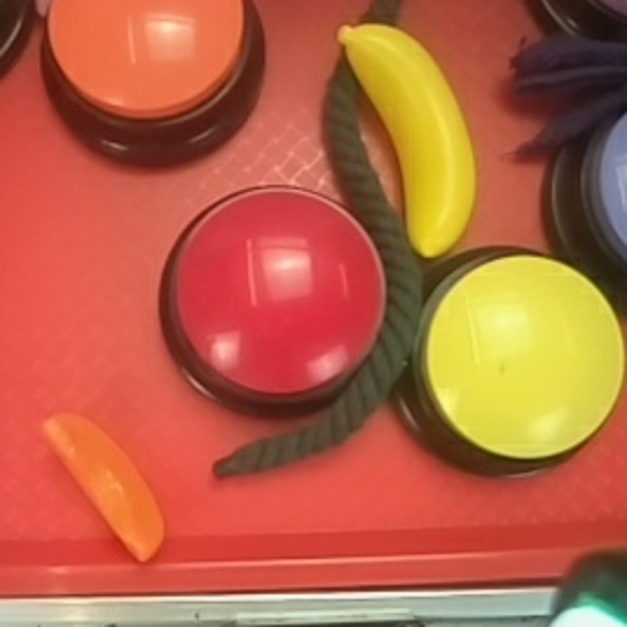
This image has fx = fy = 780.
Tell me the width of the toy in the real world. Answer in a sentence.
From the image, the width of the toy is estimated at 2.8 centimetres.
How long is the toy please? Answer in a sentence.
Measured end to end, the toy is approximately 8.4 centimetres.
